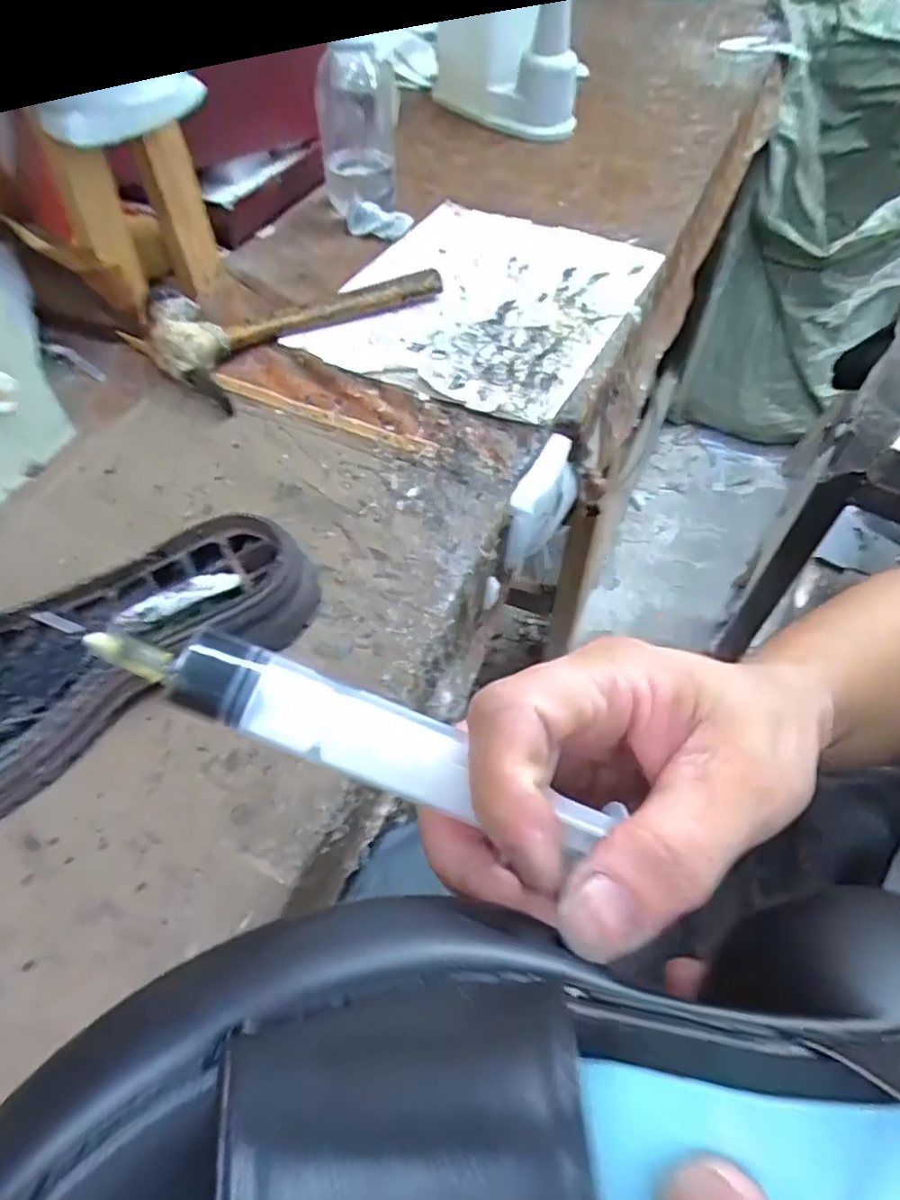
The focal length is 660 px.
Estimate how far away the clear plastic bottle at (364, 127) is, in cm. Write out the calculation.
Edges: (350, 39), (371, 238)
Physical size ≈ 20.6 cm
Apparent size = √((371 - 350)² + (238 - 39)²) = 200 px
Distance from the camera = focal length · physical size / apparent size = 660 · 20.6 / 200 = 68.0 cm
